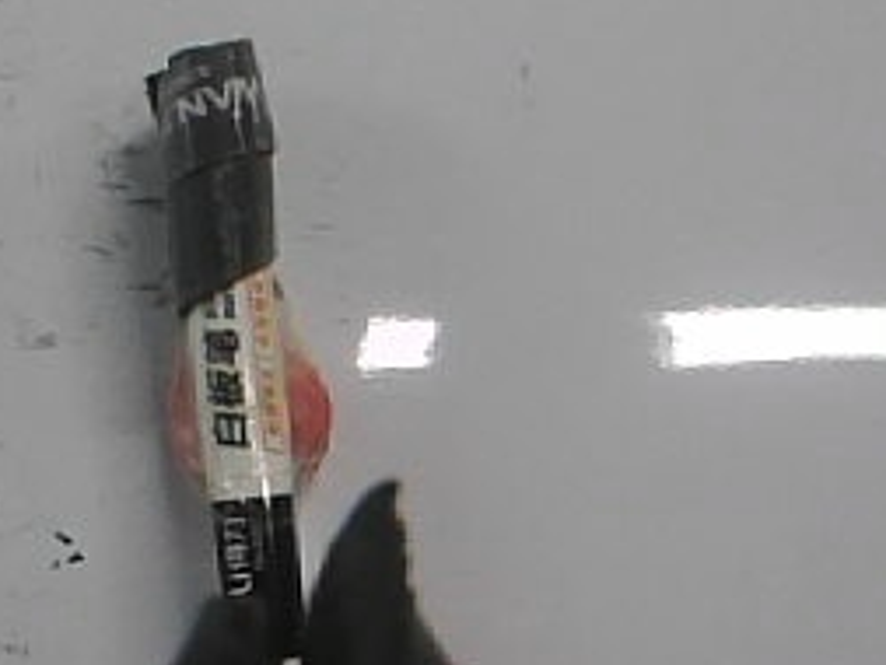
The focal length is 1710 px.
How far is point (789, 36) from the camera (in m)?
0.336
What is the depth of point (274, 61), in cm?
33.3
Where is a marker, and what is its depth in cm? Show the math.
Position in the image: (208, 96)
Endpoints: (182, 358), (286, 346)
Size in pixels = √((286 − 182)² + (358 − 346)²) = 105 px
True size ≈ 1.8 cm
Depth = focal length × true size / size in pixels = 1710 × 1.8 / 105 = 29.3 cm
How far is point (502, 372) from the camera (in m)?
0.328
